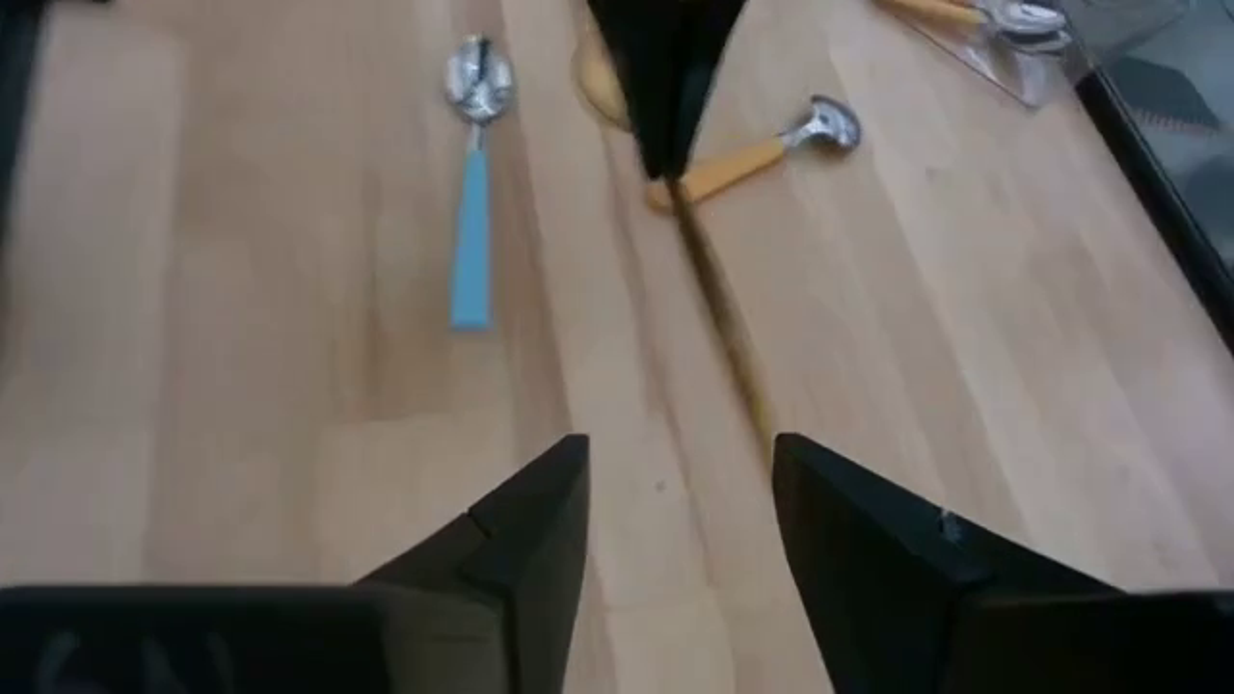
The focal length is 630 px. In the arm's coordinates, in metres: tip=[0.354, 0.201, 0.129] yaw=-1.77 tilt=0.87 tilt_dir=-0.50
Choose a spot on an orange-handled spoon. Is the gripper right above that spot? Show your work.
Orange-handled spoon: pixel (758, 159)
Going straight down, the gripper lands at: (530, 556)
Error right in the image ≈ 0.114 m
Error up in the image ≈ 0.219 m
Image right, in the arm's axes = (cos(yaw), sin(yaw)) = (cos(-1.77), sin(-1.77)) = (-0.198, -0.980)
Image up, in the arm's axes = (-sin(yaw), cos(yaw)) = (0.980, -0.198)
Move = error right * image right + error up * image up = 0.114 * (-0.198, -0.980) + 0.219 * (0.980, -0.198) = (0.192, -0.155) m
Goal = tip + move = (0.354, 0.201) + (0.192, -0.155) = (0.546, 0.046) m
Length of the move = sqrt(0.192^2 + (-0.155)^2) = 0.247 m
Lined up (within 0.02 m)? 0.247 >= 0.02, so no
